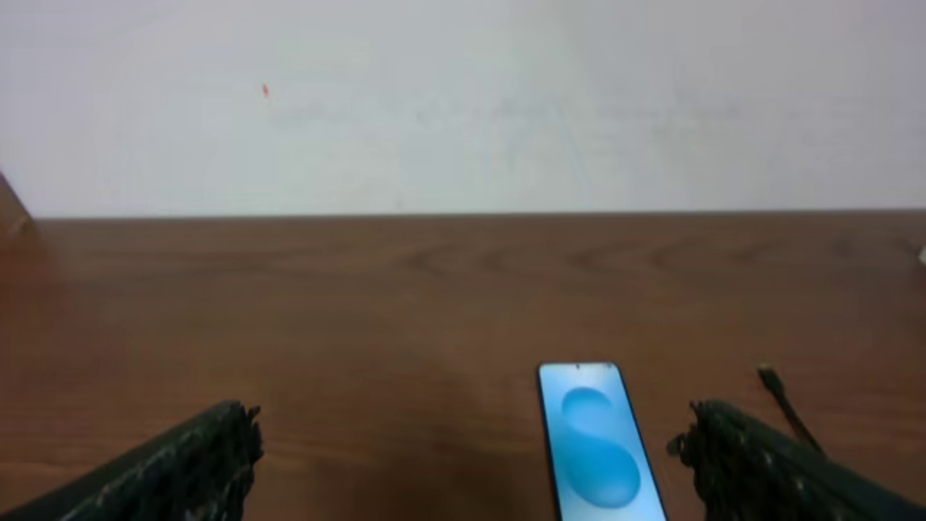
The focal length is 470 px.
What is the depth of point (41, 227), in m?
0.590
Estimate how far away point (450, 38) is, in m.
0.503
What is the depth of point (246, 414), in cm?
9.7
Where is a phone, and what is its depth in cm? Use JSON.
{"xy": [605, 491], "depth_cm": 33.4}
